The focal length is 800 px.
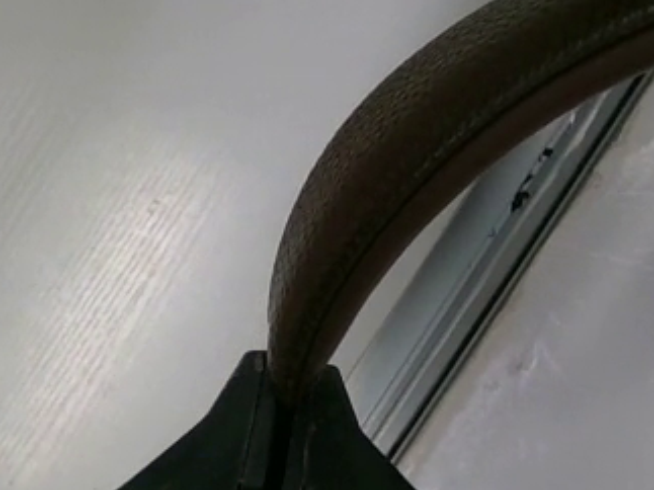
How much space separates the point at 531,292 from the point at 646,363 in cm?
6.9

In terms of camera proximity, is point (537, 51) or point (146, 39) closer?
point (537, 51)

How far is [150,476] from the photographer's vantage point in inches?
3.50

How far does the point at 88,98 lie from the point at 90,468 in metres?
0.174

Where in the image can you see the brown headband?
(488,75)

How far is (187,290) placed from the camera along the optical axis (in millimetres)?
371

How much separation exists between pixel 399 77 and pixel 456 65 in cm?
1.2

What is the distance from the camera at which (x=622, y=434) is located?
388 millimetres

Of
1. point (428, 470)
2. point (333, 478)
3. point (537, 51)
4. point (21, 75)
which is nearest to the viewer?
point (333, 478)

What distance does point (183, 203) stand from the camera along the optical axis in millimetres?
367

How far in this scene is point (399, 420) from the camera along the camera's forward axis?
15.15 inches

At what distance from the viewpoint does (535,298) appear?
0.378 m

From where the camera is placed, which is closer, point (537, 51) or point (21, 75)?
point (537, 51)

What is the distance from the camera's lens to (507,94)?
109 millimetres

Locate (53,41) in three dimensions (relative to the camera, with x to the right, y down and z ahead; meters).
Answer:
(-0.121, -0.090, 0.356)

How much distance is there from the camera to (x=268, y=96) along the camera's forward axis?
14.35 inches

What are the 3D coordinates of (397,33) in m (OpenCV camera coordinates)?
(0.032, -0.096, 0.366)
